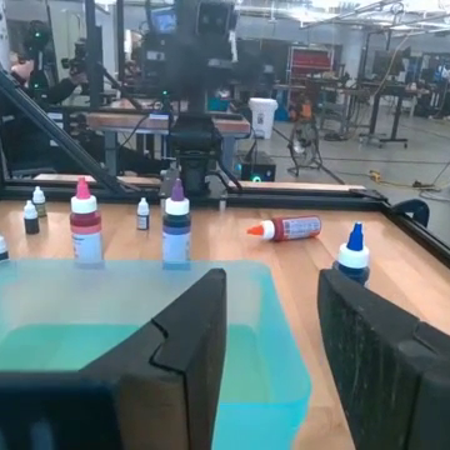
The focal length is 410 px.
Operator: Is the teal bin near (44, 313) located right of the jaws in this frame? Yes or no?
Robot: No.
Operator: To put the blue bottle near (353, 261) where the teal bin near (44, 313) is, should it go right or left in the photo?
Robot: Left.
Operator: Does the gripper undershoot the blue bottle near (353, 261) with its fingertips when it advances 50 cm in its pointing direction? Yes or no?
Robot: No.
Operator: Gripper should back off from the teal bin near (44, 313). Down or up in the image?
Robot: Up.
